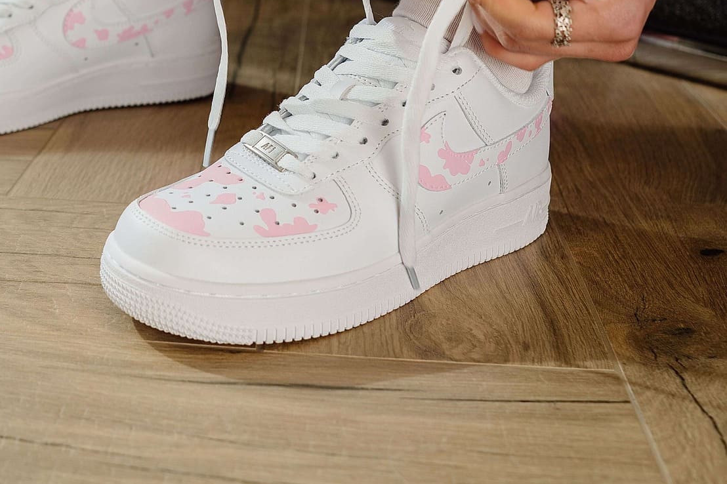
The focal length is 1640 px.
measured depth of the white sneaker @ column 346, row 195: 819 mm
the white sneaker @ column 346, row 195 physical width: 116 mm
